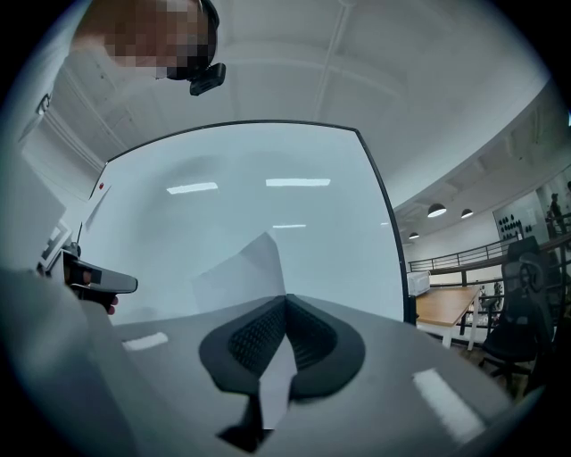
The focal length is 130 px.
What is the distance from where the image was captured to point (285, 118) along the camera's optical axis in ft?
6.455

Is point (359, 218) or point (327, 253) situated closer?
point (327, 253)

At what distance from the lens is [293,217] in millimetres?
280

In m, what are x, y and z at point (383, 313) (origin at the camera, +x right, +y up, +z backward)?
(0.211, -0.187, -0.225)

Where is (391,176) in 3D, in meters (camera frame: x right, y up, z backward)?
(2.069, 1.003, -2.159)

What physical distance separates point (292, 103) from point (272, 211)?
2432 mm

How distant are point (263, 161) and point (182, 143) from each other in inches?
12.04

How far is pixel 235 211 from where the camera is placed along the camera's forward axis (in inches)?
10.86

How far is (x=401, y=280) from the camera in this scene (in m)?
0.249

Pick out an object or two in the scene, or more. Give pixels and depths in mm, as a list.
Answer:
- paper [242, 272]: 232 mm

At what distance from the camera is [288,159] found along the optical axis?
1.086 ft

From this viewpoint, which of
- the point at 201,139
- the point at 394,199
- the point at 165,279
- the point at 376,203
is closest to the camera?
the point at 165,279

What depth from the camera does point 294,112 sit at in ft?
6.169

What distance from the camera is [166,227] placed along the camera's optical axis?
253mm

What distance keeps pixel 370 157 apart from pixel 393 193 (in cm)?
259.2

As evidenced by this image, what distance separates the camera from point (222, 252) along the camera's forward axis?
0.246 m

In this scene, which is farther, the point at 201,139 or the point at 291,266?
the point at 201,139

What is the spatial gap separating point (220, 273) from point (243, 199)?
6.29 inches
